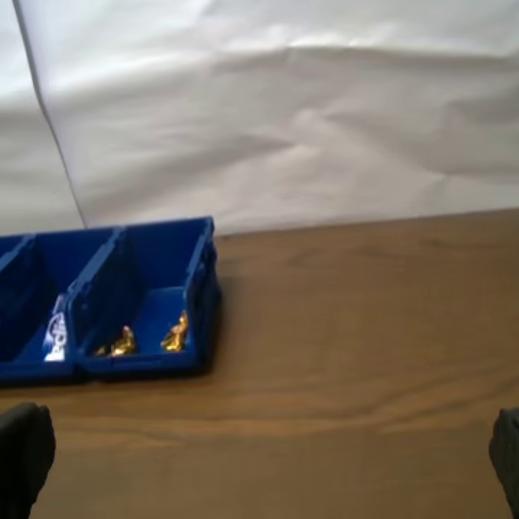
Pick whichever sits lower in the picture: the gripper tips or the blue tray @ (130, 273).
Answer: the gripper tips
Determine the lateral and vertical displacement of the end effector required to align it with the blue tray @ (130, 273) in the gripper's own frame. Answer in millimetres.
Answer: 154 mm to the left and 160 mm down
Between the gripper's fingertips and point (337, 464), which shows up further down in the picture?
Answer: point (337, 464)
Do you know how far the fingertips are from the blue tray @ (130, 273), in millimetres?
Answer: 405 mm
